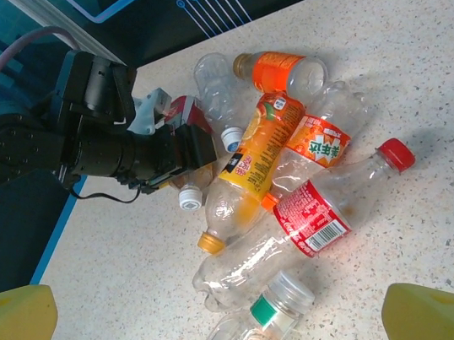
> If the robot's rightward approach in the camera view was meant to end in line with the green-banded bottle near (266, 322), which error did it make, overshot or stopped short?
Stopped short
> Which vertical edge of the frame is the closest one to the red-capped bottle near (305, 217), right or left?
Right
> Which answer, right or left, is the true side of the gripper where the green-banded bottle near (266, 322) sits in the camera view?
Right
